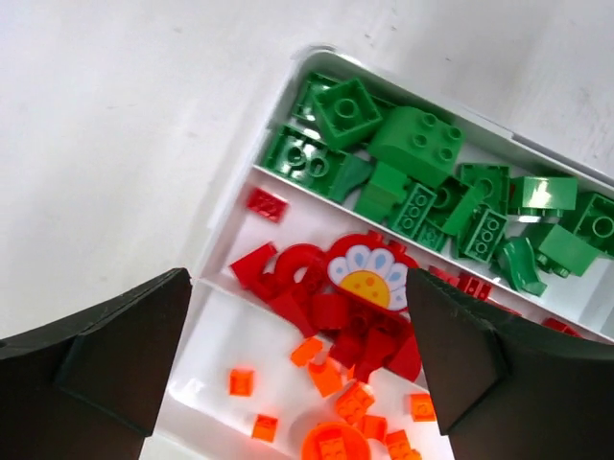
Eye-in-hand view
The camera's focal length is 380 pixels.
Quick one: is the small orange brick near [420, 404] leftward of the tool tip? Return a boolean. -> false
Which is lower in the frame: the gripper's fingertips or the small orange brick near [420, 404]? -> the small orange brick near [420, 404]
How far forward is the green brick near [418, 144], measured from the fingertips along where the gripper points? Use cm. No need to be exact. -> about 9 centimetres
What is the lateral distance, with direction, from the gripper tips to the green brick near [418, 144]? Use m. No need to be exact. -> right 0.07 metres
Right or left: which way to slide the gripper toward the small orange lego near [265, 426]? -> left
